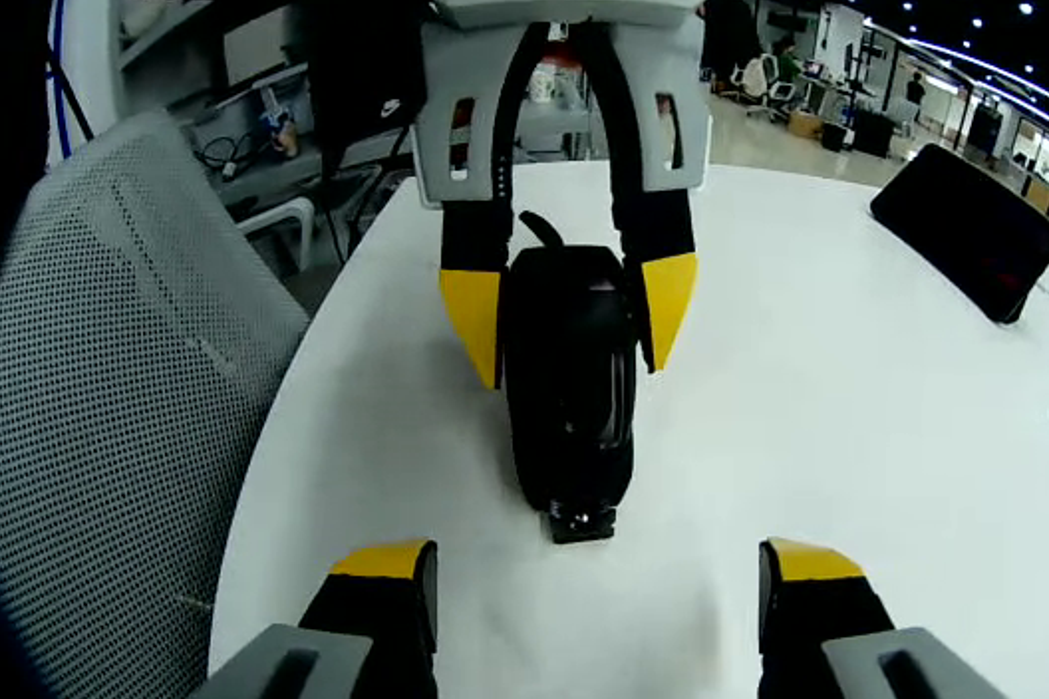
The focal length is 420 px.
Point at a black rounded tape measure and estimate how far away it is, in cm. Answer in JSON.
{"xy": [569, 360], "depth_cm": 12.7}
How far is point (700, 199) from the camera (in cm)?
39.1
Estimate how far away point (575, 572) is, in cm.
14.2
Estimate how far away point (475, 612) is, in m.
0.129
